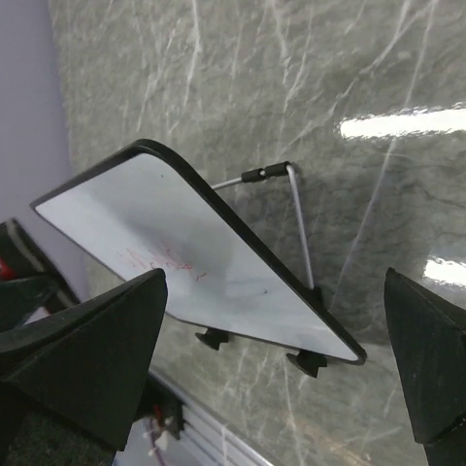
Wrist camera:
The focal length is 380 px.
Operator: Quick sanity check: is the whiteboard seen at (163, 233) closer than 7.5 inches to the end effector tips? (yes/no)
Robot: Yes
